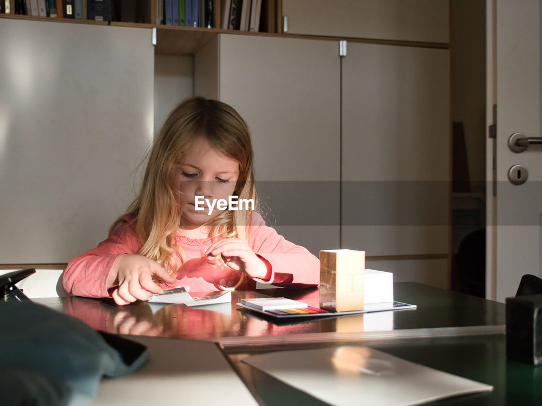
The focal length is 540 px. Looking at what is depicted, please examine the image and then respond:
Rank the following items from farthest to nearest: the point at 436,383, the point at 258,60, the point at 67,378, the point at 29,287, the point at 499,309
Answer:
the point at 258,60, the point at 29,287, the point at 499,309, the point at 436,383, the point at 67,378

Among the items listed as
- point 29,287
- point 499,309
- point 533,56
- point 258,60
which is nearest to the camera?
point 499,309

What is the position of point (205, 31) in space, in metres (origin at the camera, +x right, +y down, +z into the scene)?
(-0.28, -0.72, 2.28)

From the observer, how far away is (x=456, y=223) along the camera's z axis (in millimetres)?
2923

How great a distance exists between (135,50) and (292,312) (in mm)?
1728

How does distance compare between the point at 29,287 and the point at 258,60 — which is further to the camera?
the point at 258,60

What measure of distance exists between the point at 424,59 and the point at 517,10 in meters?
0.62

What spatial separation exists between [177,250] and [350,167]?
1.24 meters

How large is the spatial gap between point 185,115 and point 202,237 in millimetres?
329

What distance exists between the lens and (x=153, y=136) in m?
2.34

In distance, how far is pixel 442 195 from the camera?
2548mm

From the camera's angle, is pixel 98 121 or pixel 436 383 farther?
pixel 98 121

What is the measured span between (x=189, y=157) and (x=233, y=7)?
121 centimetres

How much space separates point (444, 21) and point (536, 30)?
25.3 inches

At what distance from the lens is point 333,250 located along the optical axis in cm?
85

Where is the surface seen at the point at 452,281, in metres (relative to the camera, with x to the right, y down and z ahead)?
(0.96, 0.42, 2.88)

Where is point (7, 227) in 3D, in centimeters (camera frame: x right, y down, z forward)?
(-103, 9, 213)

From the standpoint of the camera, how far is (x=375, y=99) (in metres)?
2.46

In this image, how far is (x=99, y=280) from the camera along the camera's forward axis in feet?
3.31

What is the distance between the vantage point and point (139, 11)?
2.60 metres

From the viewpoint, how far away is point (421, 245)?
8.32 ft

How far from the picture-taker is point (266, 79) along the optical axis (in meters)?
2.33

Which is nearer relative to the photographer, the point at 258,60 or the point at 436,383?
the point at 436,383
